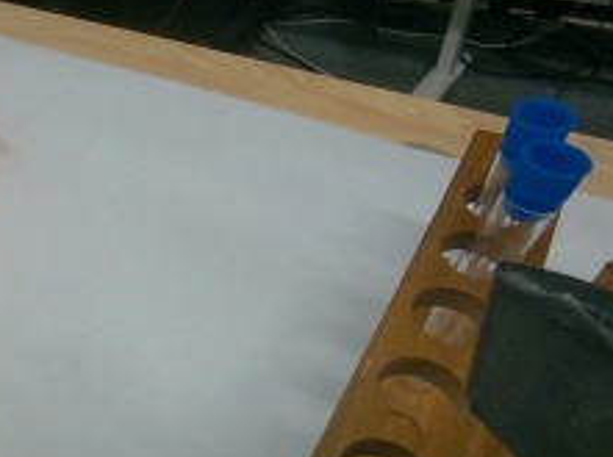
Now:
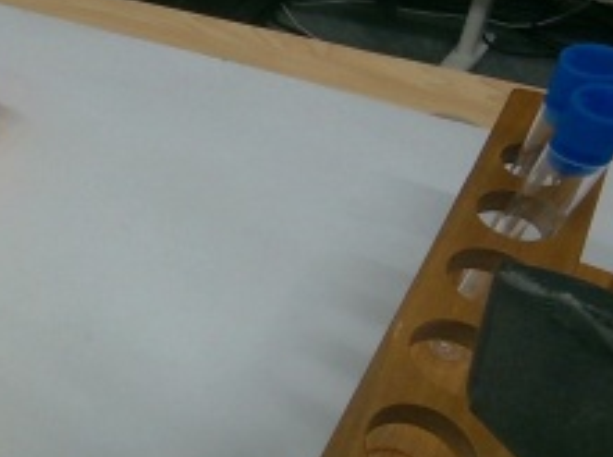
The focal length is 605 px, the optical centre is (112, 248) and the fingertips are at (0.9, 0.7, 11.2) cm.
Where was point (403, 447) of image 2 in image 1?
out of view
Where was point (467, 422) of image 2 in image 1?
[431, 455]
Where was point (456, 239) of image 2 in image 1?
[421, 278]
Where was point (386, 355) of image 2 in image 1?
[356, 392]
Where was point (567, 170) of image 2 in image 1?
[518, 216]
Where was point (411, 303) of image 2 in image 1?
[379, 341]
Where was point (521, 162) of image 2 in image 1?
[483, 201]
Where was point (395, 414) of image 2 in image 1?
[363, 448]
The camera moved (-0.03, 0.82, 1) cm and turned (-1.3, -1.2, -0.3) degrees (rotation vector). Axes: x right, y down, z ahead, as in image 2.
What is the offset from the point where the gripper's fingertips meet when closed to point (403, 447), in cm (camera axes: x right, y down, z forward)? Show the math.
Match in image 1: out of view, so can't triangulate
Depth by eye ~ 13.7 cm
Right of the camera = (x - centre x) * depth / focal length = (403 - 112) * 13.7 / 605 = 6.6 cm
Down from the camera = (y - centre y) * depth / focal length = (447 - 248) * 13.7 / 605 = 4.5 cm
From the fingertips = (right, down, depth) - fingertips = (6.6, 4.5, 13.7) - (0.9, 0.7, 11.2) = (5.7, 3.8, 2.5) cm
Would closing now pinch that exact spot? no
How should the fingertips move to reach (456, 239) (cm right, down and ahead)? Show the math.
Match in image 1: (421, 278)
Lens distortion: small
Corrected for the turn = (421, 278) rotated by (1.3, 1.2, 0.3) degrees = (437, 266)
Shift in y = 266 - 239 = 27 px
Pixels from centre = 266 - 248 = 18 px
Depth = (focal length * move down - pixels from centre * move ahead) / shift = (605 * 0.82 - 18 * 1) / 27 = (496.1 - 18) / 27 = 478.1 / 27 = 17.7 cm
Right of the camera = (x - centre x) * depth / focal length = (456 - 112) * 17.7 / 605 = 10.1 cm
Down from the camera = (y - centre y) * depth / focal length = (239 - 248) * 17.7 / 605 = -0.3 cm
From the fingertips = (right, down, depth) - fingertips = (10.1, -0.3, 17.7) - (0.9, 0.7, 11.2) = (9.2, -1.0, 6.5) cm
Would closing now pinch that exact spot? no
